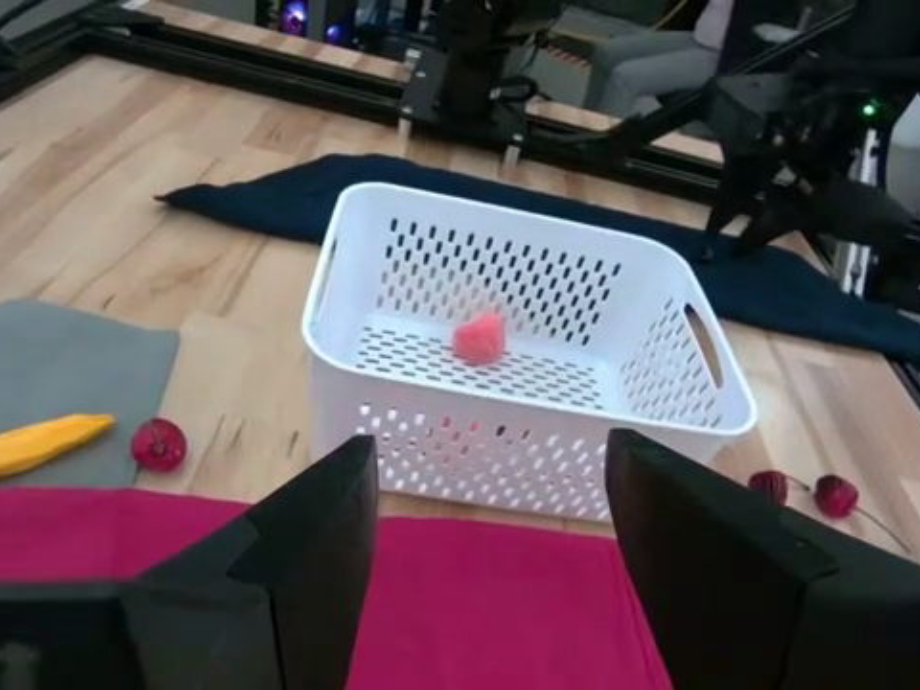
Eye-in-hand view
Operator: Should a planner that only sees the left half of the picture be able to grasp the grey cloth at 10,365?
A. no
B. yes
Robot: B
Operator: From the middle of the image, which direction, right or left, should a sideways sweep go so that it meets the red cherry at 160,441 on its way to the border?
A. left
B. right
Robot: A
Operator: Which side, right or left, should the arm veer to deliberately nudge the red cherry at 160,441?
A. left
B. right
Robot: A
